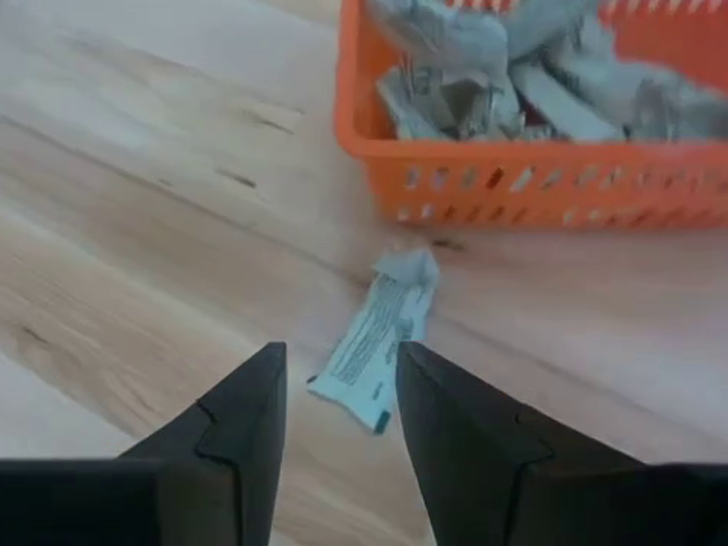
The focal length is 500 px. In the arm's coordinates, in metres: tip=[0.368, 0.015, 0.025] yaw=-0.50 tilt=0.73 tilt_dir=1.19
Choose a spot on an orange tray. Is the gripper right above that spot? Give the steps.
Orange tray: at (517, 184)
Where the gripper would land: (345, 386)
Offset right in the image ≈ 0.047 m
Offset up in the image ≈ 0.049 m
Image right, in the arm's axes = (cos(yaw), sin(yaw)) = (cos(-0.50), sin(-0.50)) = (0.878, -0.479)
Image up, in the arm's axes = (-sin(yaw), cos(yaw)) = (0.479, 0.878)
Move = offset right × image right + offset up × image up = 0.047 × (0.878, -0.479) + 0.049 × (0.479, 0.878) = (0.065, 0.021) m
Goal = tip + move = (0.368, 0.015) + (0.065, 0.021) = (0.433, 0.036) m
Length of the move = √(0.065² + 0.021²) = 0.068 m
Lined up (within 0.02 m)? 0.068 ≥ 0.02, so no
